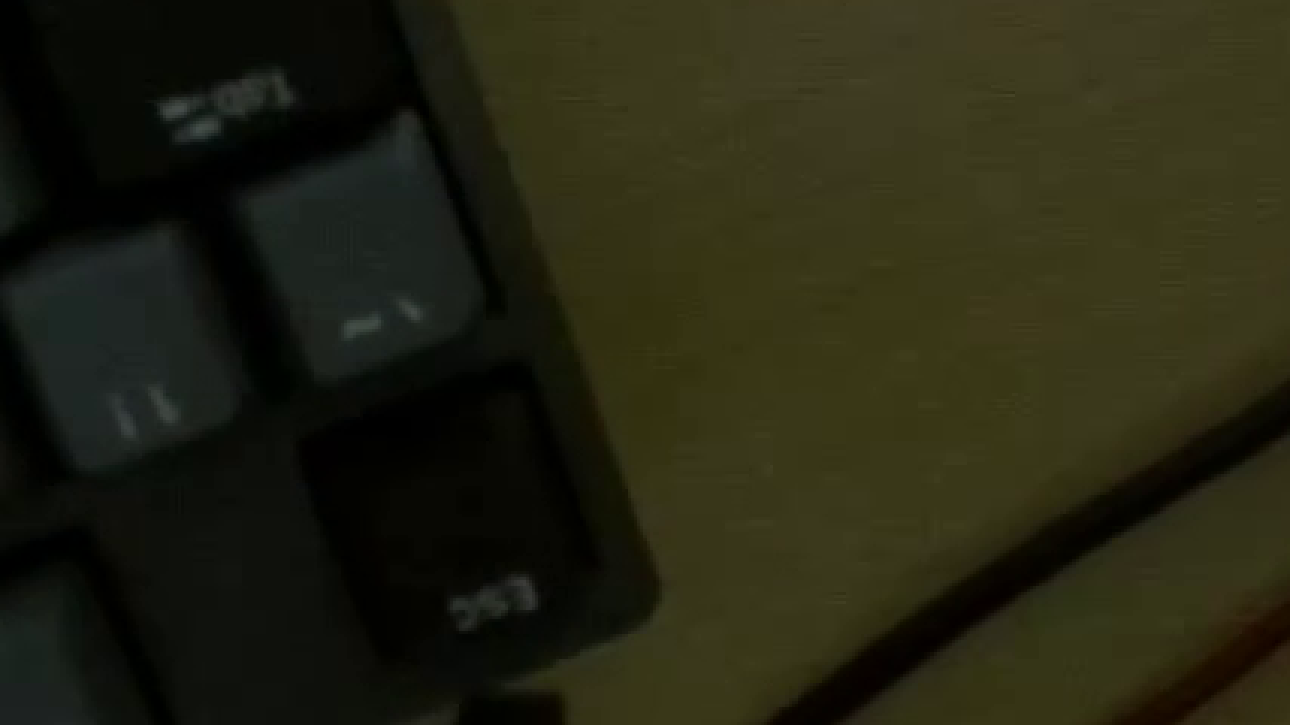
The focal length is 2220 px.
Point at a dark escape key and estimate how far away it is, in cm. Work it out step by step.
Position in the image: (454, 515)
Edges: (410, 403), (498, 641)
Size in pixels = √((498 - 410)² + (641 - 403)²) = 254 px
Real size ≈ 2.2 cm
Distance = focal length × real size / size in pixels = 2220 × 2.2 / 254 = 19.2 cm
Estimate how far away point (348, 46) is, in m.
0.17
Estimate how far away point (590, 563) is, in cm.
19.3
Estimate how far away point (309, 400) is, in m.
0.18
